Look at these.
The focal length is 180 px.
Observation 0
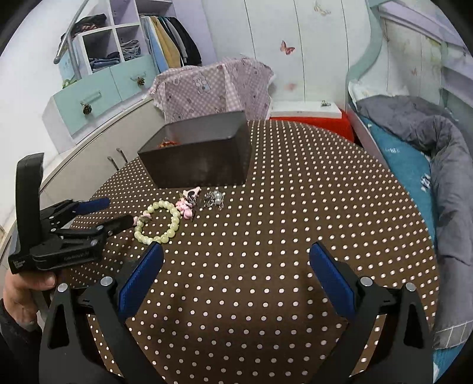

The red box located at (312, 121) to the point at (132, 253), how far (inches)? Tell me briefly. About 52.7 inches, straight-line.
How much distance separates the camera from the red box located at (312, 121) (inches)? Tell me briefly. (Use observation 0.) 46.2 inches from the camera.
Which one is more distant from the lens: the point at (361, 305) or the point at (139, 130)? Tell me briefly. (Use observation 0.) The point at (139, 130), by depth.
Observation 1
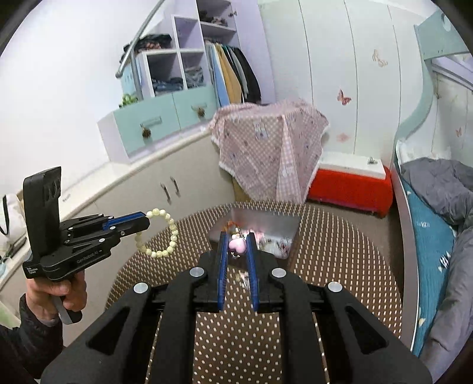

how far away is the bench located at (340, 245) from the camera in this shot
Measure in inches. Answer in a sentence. The camera is 12.1 inches from the bench located at (340, 245).
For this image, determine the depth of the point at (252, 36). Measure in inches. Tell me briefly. Maybe 45.6 inches.
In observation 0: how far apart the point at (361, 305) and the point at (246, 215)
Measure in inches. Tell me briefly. 6.0 inches or so.
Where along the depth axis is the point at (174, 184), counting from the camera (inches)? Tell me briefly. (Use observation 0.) Looks like 10.0 inches.
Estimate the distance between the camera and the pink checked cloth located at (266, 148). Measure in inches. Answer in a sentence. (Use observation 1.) The pink checked cloth located at (266, 148) sits about 39.5 inches away.
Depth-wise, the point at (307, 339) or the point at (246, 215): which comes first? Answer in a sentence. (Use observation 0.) It looks like the point at (307, 339) is nearer.
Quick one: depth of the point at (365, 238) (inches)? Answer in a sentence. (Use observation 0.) Its depth is about 5.5 inches.
